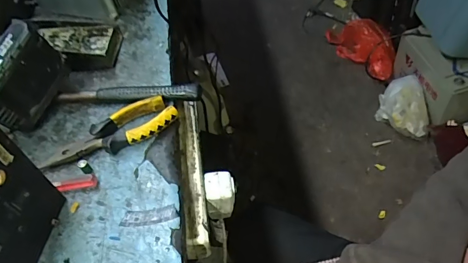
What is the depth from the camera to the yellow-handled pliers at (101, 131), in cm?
43.2
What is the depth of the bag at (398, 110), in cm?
134.6
